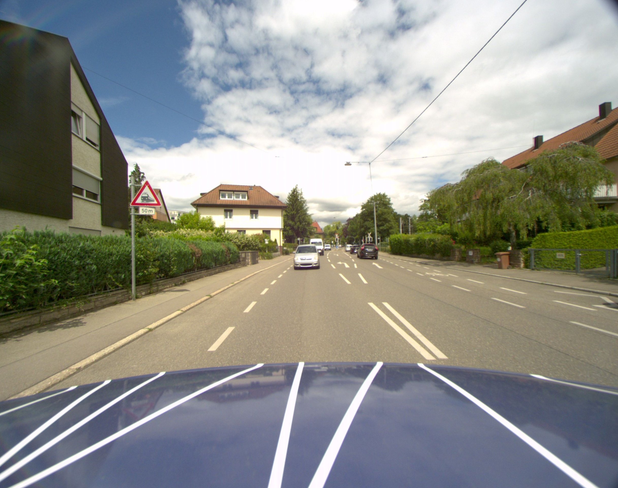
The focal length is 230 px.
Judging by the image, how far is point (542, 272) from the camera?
11690mm

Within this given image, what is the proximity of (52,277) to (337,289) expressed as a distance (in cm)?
739

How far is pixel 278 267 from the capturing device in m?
17.8

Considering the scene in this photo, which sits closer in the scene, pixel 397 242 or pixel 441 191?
pixel 441 191

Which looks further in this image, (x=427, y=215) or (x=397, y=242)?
(x=427, y=215)

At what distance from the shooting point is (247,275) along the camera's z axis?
12461mm

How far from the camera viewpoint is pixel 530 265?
483 inches

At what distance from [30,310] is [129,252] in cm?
269

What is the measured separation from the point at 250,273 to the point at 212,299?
6684 millimetres

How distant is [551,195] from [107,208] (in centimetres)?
2588

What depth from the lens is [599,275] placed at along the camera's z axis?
10452mm

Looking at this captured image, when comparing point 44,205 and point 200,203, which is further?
point 200,203

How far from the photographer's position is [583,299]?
7258 millimetres

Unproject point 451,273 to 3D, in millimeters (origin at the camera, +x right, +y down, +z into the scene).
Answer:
(8198, 1682, 13649)

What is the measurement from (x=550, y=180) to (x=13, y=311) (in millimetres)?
19838

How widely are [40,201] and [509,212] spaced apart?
20.9m

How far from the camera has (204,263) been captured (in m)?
10.9

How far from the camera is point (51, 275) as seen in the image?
4.44 meters

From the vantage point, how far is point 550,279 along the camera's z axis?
1025 cm

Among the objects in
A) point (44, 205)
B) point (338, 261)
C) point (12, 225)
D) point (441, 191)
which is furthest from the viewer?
point (338, 261)

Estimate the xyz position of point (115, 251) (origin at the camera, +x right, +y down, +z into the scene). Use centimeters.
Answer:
(-530, 21, 617)

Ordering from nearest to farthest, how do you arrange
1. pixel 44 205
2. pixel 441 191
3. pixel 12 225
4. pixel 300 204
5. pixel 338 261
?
pixel 12 225 < pixel 44 205 < pixel 441 191 < pixel 338 261 < pixel 300 204

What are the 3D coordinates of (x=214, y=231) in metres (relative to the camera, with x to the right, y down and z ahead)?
(-9.58, -1.22, 23.09)
